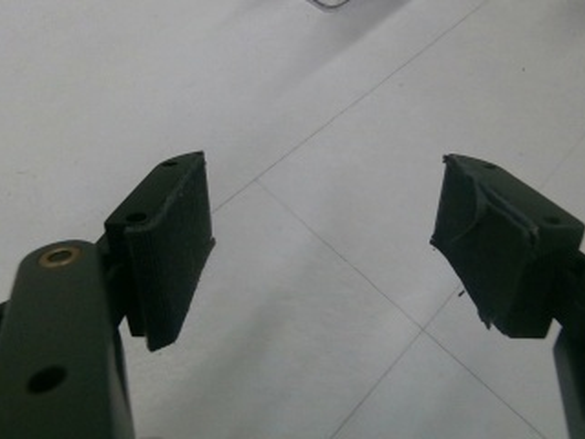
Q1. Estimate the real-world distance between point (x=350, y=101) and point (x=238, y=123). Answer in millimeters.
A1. 57

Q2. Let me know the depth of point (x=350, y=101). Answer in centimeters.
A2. 20.1

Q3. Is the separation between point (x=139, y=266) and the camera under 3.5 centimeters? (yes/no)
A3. No.

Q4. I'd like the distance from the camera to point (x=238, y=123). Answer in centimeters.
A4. 19.4

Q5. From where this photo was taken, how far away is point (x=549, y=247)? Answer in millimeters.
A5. 76

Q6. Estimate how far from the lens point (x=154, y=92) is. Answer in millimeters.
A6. 204

